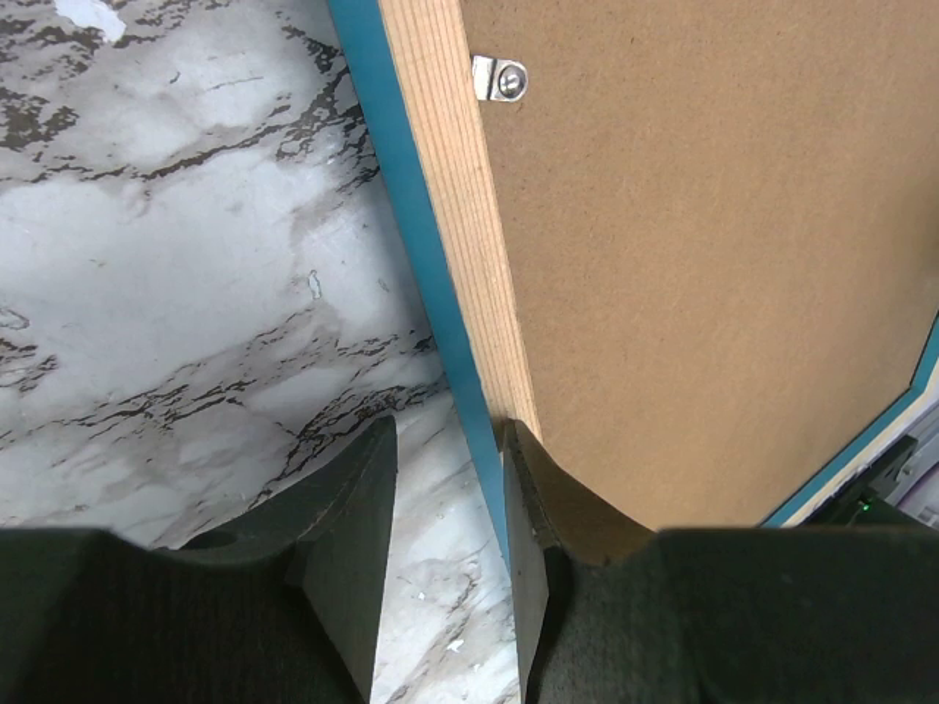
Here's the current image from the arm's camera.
forward reach from fingertips to the metal clip ... 0.04m
required lateral move for the metal clip ... right
